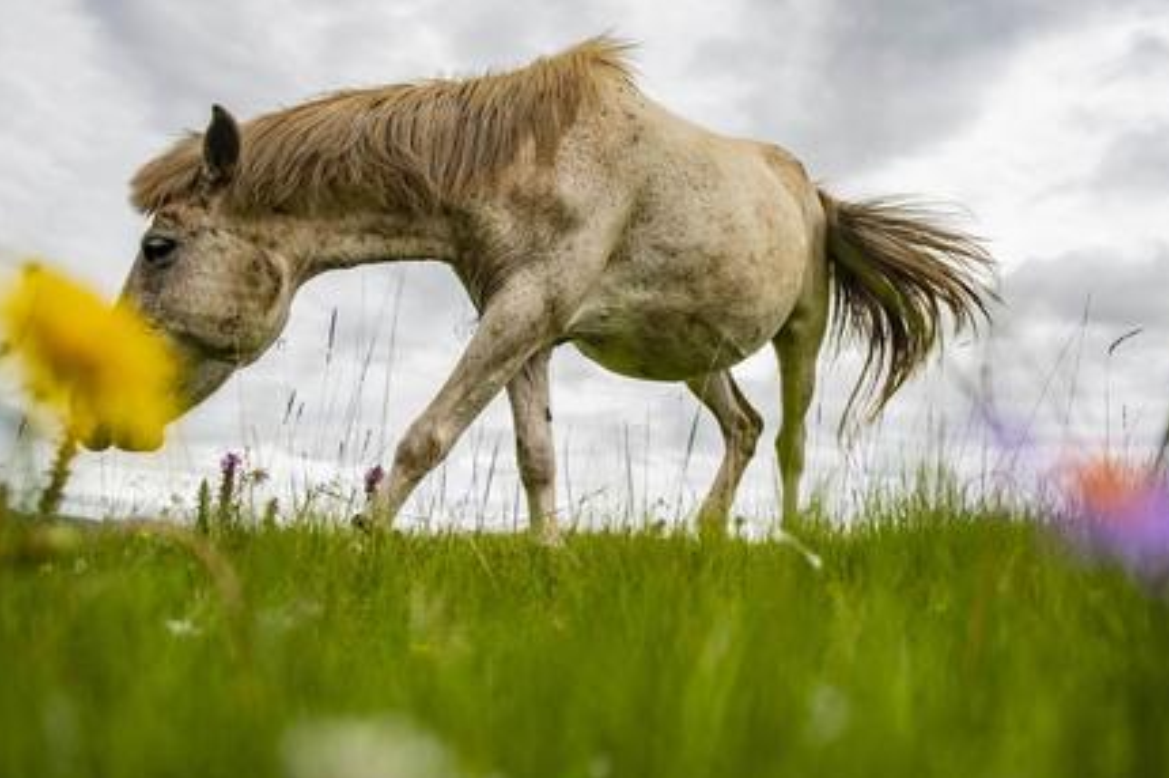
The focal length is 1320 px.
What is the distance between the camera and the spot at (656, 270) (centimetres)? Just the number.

343.1

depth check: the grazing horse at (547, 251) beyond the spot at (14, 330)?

yes

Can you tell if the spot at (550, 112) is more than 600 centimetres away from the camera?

no

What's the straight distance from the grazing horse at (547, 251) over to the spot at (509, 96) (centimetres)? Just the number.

44.0

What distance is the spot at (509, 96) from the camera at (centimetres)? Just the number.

335.1

